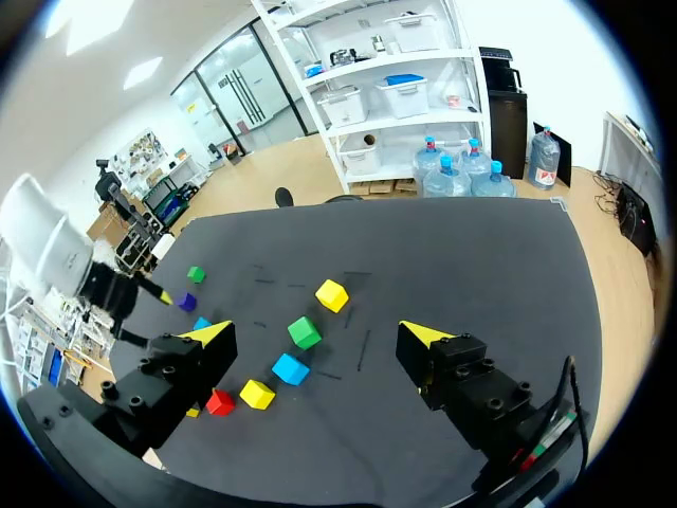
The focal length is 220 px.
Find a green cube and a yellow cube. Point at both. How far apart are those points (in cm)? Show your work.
Green cube: at (304, 333), depth ≈ 27.5 cm
Yellow cube: at (332, 295), depth ≈ 29.8 cm
Gap in the image plane ≈ 6.0 cm
Depth gap = 29.8 - 27.5 = 2.3 cm
Distance = √(gap in the image plane² + depth gap²) = √(6.0² + 2.3²) = 6.4 cm
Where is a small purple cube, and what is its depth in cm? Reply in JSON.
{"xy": [186, 302], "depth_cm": 42.0}
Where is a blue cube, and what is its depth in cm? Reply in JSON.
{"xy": [288, 367], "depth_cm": 24.7}
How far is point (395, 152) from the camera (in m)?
1.625
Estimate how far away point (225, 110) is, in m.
3.265
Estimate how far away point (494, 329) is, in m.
0.202
